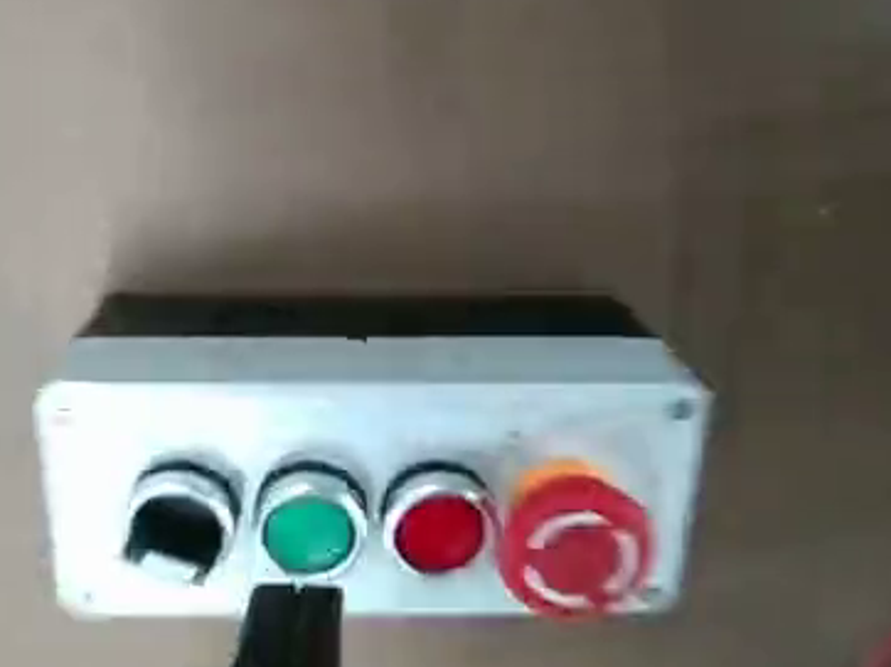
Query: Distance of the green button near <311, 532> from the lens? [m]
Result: 0.241 metres.
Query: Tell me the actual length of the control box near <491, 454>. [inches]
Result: 6.7 inches.
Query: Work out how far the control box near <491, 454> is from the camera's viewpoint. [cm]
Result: 24.5 centimetres.
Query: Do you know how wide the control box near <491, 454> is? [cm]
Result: 9.4 centimetres.
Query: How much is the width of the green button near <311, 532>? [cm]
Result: 2.2 centimetres.
